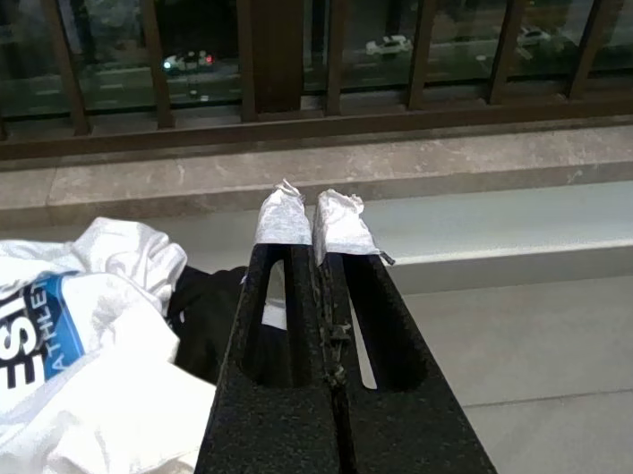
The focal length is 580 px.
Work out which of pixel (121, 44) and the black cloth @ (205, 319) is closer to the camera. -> The black cloth @ (205, 319)
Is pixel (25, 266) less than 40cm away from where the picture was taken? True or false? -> False
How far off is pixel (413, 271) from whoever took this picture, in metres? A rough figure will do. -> Roughly 1.00m
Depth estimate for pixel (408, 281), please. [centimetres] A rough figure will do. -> Roughly 102cm
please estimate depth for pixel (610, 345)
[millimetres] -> Roughly 973mm
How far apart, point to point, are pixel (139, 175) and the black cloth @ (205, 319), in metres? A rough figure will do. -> Roughly 0.45m
